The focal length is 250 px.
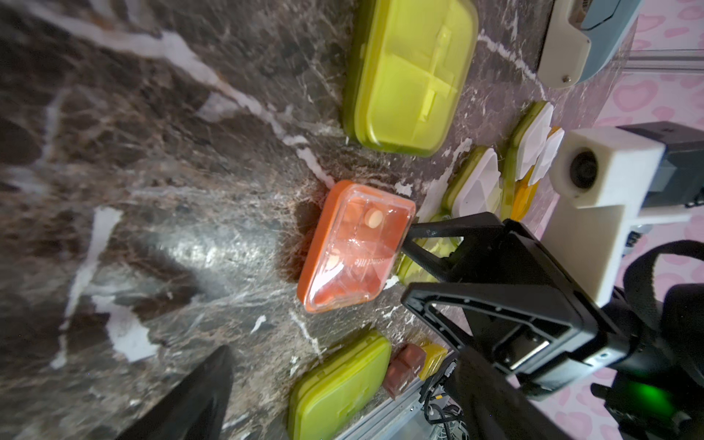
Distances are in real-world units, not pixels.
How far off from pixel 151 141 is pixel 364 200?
86 millimetres

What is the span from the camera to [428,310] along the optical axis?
0.141m

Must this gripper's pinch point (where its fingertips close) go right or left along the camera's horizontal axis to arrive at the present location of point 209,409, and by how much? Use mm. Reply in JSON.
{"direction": "left", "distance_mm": 43}

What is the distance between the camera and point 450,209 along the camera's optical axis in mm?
215

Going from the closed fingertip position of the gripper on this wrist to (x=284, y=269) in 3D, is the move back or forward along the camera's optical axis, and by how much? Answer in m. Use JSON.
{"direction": "forward", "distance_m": 0.035}

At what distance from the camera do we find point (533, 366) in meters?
0.137

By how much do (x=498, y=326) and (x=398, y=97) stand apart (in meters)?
0.134

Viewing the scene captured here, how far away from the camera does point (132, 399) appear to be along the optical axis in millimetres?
104

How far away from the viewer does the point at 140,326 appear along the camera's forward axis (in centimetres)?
9.4

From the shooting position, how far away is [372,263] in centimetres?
15.4

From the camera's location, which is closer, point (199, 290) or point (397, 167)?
point (199, 290)

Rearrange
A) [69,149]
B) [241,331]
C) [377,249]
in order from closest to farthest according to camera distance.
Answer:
[69,149] < [241,331] < [377,249]

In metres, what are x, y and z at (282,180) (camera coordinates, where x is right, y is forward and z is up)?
(-0.027, 0.110, 0.016)

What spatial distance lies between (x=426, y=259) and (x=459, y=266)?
0.092 ft

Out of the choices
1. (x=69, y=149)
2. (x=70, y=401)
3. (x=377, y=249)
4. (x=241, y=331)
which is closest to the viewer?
(x=69, y=149)

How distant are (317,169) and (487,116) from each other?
0.180 metres

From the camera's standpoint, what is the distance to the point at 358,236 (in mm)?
138

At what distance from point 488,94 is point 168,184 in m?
0.231

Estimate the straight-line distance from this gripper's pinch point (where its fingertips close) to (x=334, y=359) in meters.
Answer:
0.115

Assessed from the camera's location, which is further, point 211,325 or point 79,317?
point 211,325

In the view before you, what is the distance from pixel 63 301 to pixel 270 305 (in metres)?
0.077

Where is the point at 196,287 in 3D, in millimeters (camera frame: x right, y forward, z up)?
(-61, 103, -27)

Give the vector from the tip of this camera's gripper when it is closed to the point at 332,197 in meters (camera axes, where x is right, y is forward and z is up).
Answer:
(-0.005, 0.021, 0.060)

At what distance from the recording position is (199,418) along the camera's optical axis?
73 millimetres

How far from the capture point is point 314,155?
0.115 m

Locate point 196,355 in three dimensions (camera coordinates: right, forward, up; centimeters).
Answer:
(-6.9, 11.6, -6.0)
